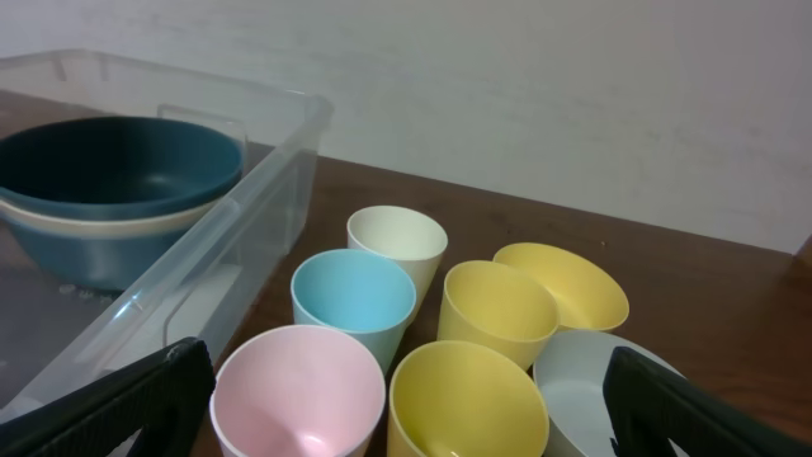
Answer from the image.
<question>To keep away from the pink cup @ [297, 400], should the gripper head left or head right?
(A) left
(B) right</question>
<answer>(B) right</answer>
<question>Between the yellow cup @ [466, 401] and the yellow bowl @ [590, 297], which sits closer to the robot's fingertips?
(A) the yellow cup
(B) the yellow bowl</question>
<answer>(A) the yellow cup</answer>
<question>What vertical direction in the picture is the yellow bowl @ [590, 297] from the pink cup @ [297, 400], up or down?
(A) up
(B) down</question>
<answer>(A) up</answer>
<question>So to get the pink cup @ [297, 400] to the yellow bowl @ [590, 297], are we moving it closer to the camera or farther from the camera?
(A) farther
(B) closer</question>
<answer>(A) farther</answer>
